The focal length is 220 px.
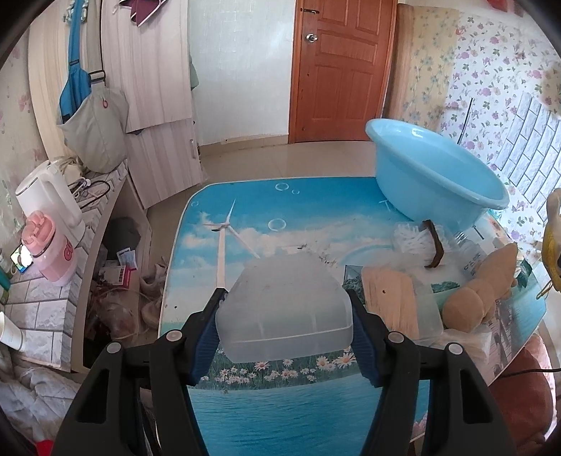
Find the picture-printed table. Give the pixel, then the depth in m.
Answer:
[282, 407], 0.119 m

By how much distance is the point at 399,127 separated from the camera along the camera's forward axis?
321 millimetres

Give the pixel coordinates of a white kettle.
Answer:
[49,196]

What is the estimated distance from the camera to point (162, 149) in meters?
0.81

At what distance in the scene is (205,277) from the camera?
8.00 inches

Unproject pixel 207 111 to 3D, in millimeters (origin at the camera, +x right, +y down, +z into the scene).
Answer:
(-507, -813, 1312)

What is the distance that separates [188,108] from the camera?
26.38 inches

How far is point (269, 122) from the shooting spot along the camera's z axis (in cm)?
153.2

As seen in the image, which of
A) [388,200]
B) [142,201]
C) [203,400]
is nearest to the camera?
[203,400]

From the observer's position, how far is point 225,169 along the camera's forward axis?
1.39 metres

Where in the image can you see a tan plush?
[476, 293]

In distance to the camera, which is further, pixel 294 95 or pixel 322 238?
pixel 294 95

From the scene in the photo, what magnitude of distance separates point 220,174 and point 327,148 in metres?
0.88

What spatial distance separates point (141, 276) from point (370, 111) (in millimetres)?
2047

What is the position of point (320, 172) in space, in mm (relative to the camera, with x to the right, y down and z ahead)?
(262, -368, 1404)

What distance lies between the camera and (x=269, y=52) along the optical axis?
112.8 centimetres

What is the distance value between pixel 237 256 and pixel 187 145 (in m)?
0.87

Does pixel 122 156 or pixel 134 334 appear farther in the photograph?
pixel 122 156

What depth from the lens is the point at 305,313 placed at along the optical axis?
87 millimetres

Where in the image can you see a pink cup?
[49, 250]

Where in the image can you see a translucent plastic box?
(282, 278)

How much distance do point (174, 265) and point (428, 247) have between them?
274mm
